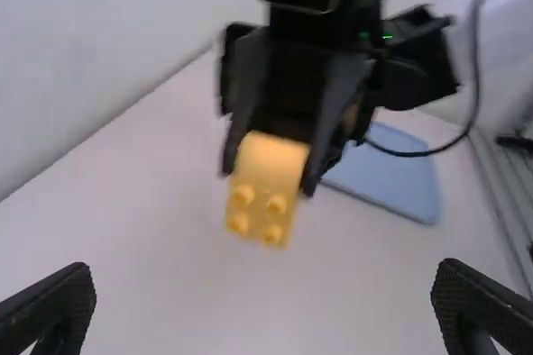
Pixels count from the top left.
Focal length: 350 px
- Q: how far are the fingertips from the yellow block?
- 6.3 cm.
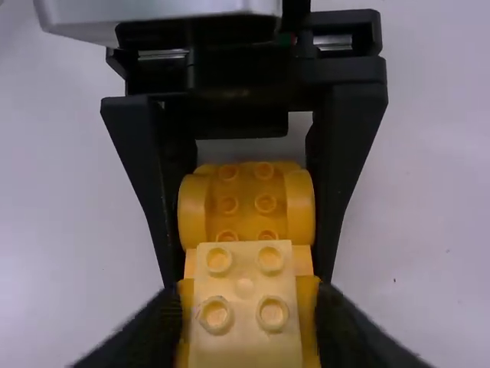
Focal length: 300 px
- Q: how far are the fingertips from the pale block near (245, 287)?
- 0.8 cm.
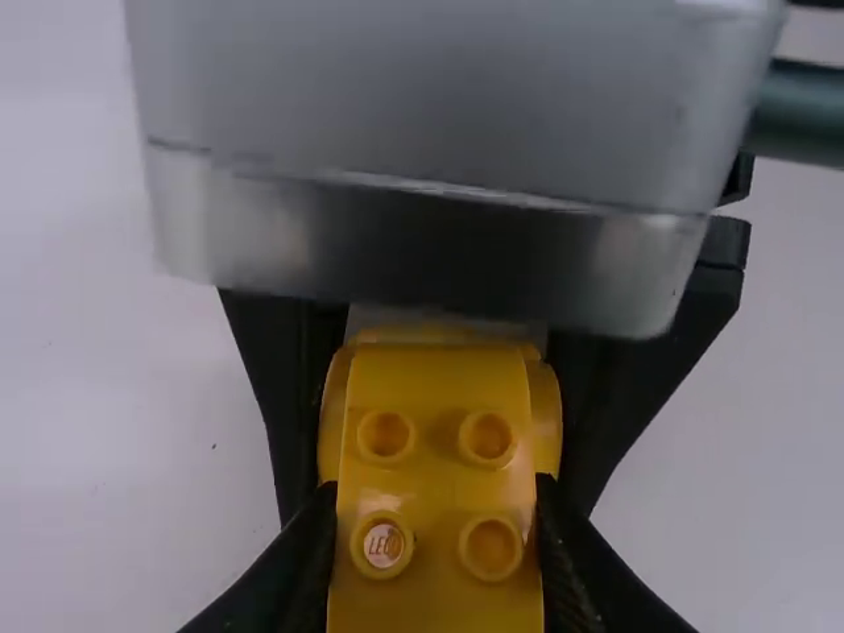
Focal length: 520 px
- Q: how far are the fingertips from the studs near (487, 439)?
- 2.0 cm.
